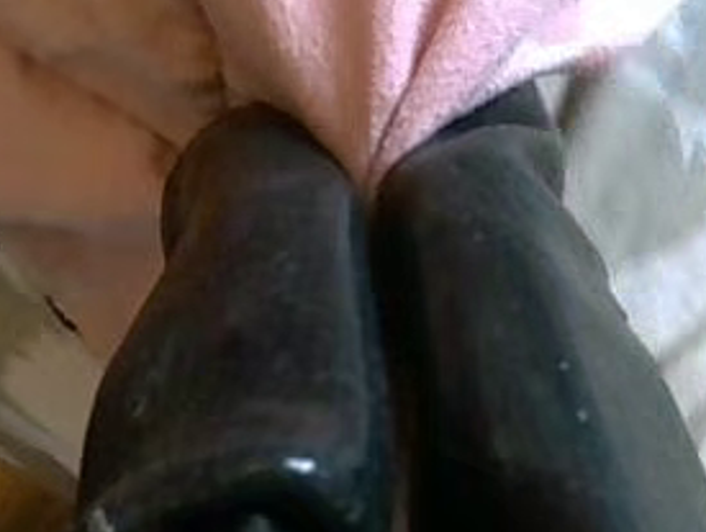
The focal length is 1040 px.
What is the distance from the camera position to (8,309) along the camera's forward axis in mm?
232

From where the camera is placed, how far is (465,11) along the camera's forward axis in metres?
0.075

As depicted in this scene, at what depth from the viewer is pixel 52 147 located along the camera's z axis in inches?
4.25

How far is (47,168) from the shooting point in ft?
0.360

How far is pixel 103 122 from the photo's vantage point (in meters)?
0.102

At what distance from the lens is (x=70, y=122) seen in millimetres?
105

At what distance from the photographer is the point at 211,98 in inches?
3.39

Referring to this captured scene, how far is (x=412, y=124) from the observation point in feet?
0.240

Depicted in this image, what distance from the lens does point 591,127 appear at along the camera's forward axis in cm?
22.8
